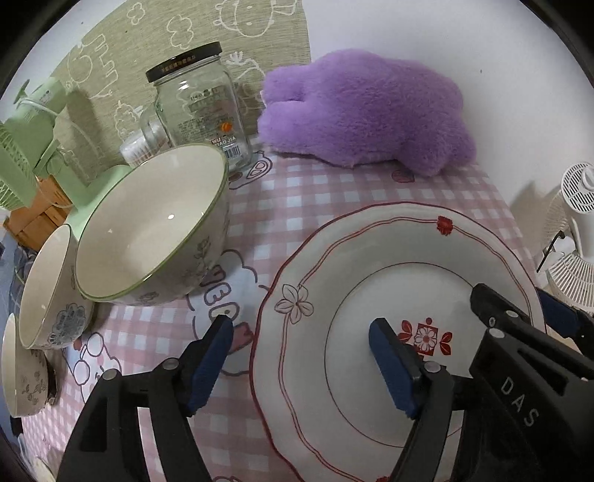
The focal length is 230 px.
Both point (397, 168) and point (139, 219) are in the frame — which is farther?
point (397, 168)

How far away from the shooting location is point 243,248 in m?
0.169

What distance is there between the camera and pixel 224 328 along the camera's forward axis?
105 millimetres

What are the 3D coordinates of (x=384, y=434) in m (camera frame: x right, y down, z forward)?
(0.047, 0.097, 0.092)

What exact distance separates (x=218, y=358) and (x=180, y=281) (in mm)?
43

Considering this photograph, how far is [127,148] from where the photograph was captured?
0.178 meters

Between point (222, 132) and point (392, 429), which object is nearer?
point (392, 429)

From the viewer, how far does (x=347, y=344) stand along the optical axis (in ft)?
0.402

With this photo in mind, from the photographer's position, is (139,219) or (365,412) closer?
(365,412)

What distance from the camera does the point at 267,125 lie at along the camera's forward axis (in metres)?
0.190

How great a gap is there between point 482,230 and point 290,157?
19.3cm

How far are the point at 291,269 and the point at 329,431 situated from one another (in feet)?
0.279

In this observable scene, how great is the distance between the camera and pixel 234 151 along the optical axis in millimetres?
194

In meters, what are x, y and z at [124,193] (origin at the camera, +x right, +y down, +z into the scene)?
(-0.139, -0.053, 0.138)

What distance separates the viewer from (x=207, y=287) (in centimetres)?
15.5

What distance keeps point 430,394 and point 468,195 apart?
20.0 cm

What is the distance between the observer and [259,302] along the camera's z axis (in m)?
0.145

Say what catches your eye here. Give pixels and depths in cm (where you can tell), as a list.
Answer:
- large green-rimmed floral bowl [149,223]: 15.3 cm
- purple plush toy [368,111]: 15.4 cm
- green fan [26,148]
- black lid [184,62]
